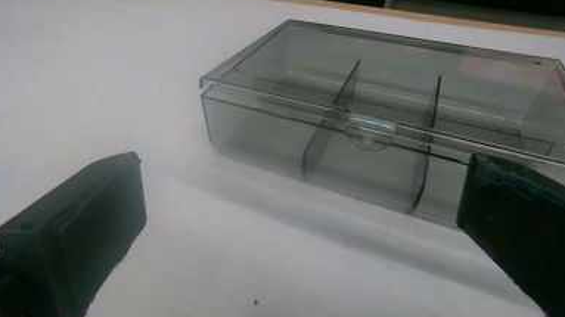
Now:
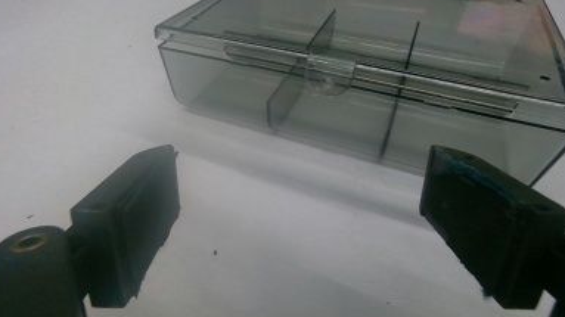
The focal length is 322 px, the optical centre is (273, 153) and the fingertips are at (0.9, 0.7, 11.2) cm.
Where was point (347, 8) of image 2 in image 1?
[371, 59]
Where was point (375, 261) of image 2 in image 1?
out of view
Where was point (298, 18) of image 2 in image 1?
[322, 65]
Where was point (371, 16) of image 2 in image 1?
[393, 68]
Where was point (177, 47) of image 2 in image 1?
[216, 97]
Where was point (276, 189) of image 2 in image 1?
[311, 237]
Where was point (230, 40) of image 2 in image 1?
[267, 93]
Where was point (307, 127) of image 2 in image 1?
[339, 176]
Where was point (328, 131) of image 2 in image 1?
[360, 182]
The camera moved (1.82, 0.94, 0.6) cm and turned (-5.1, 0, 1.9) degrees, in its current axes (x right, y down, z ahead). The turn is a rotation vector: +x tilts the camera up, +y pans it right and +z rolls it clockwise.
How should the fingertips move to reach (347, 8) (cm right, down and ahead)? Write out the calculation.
Match in image 1: (371, 59)
Lens distortion: small
Corrected for the turn = (371, 59) rotated by (5.1, 0, -1.9) degrees = (370, 24)
Shift in x = 370 - 347 = 23 px
Pixels from centre = 370 - 273 = 97 px
Depth = (focal length * move right - pixels from centre * move ahead) / shift = (322 * 1.82 - 97 * 0.6) / 23 = (586.04 - 58.2) / 23 = 527.84 / 23 = 22.9 cm
Right of the camera = (x - centre x) * depth / focal length = (347 - 273) * 22.9 / 322 = 5.3 cm
Down from the camera = (y - centre y) * depth / focal length = (8 - 153) * 22.9 / 322 = -10.3 cm
Offset = (right, down, depth) - fingertips = (5.3, -10.3, 22.9) - (0.9, 0.7, 11.2) = (4.4, -11.0, 11.7) cm
Between the fingers? no
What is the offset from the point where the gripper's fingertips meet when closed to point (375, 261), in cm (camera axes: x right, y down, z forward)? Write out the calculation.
Match in image 1: out of view, so can't triangulate
Depth by eye: about 12.9 cm
Right of the camera = (x - centre x) * depth / focal length = (375 - 273) * 12.9 / 322 = 4.1 cm
Down from the camera = (y - centre y) * depth / focal length = (261 - 153) * 12.9 / 322 = 4.3 cm
Offset = (right, down, depth) - fingertips = (4.1, 4.3, 12.9) - (0.9, 0.7, 11.2) = (3.2, 3.6, 1.7) cm
Between the fingers? no
